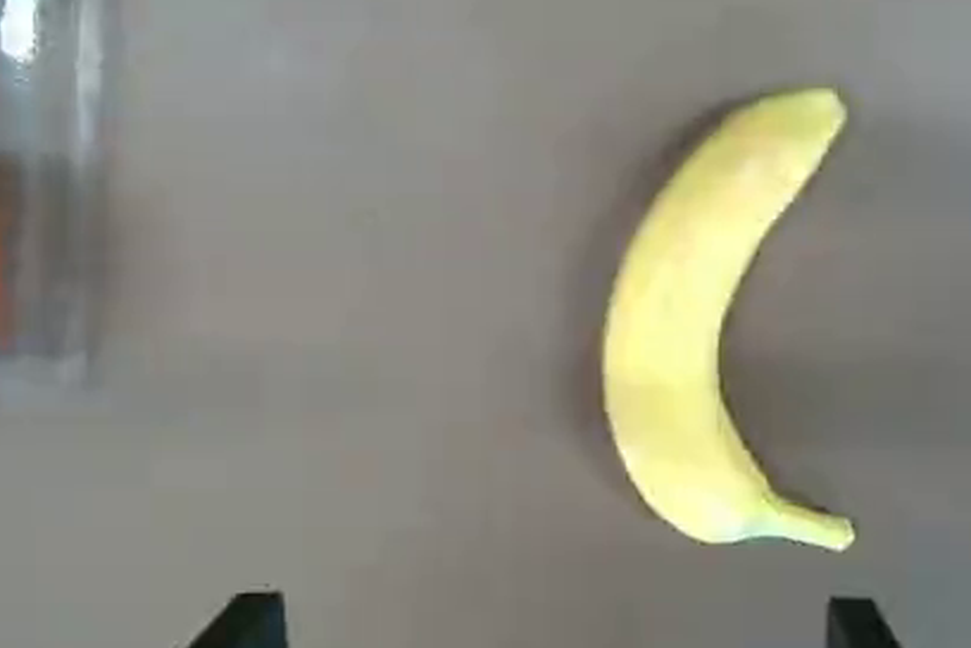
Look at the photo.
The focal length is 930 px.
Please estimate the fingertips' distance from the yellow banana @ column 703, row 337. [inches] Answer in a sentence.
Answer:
From the end effector fingertips to the yellow banana @ column 703, row 337 it is 6.8 inches.
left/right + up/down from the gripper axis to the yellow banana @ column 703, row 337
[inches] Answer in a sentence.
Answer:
The alignment correction needed for the yellow banana @ column 703, row 337 in the gripper's frame is 1.5 inches to the right and 0.8 inches up.
